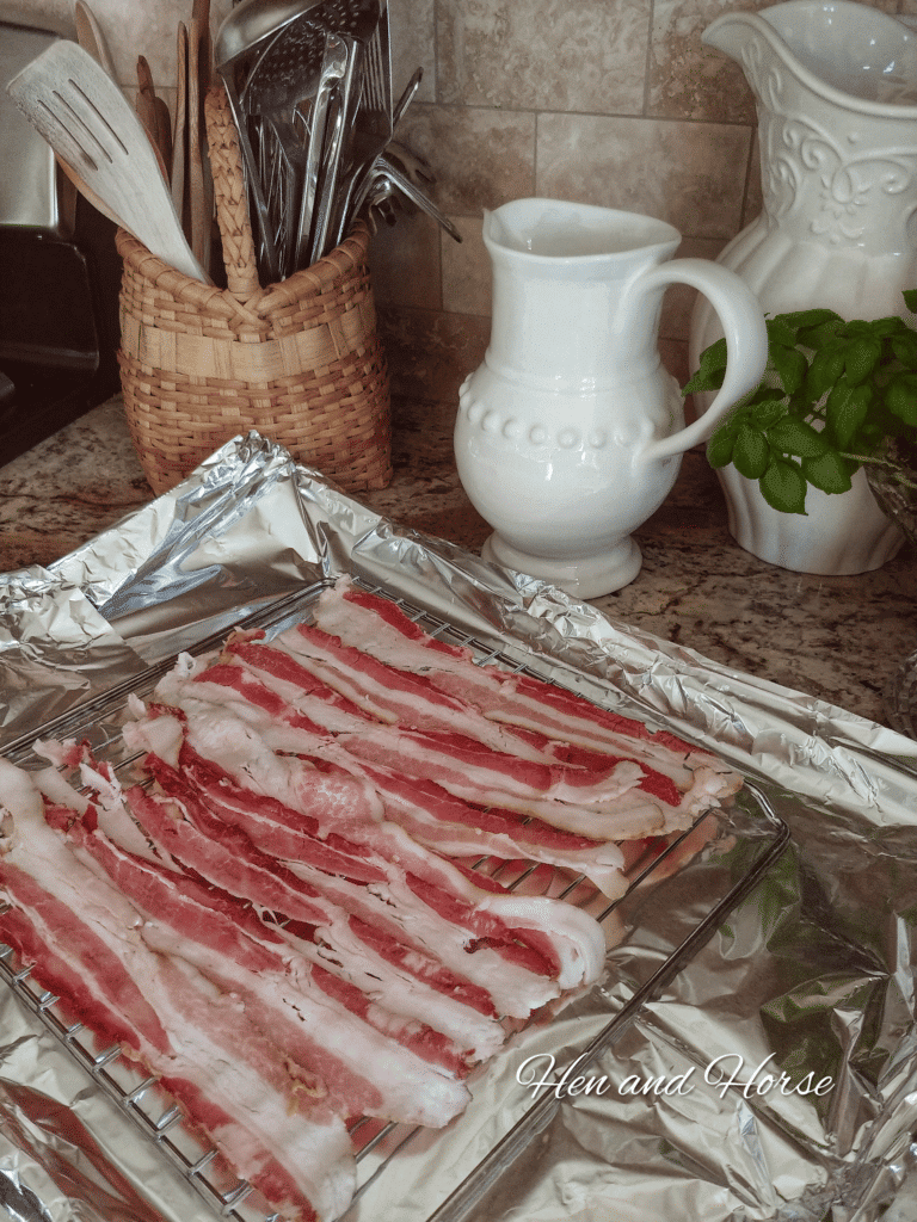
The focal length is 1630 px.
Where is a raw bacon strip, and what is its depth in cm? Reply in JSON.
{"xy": [400, 849], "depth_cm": 76.5}
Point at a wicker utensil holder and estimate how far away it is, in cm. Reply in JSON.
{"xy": [253, 349], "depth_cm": 93.4}
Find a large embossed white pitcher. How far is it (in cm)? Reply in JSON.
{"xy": [588, 387], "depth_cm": 85.2}
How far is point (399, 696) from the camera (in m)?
0.843
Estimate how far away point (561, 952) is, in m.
0.722
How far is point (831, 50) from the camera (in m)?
0.864
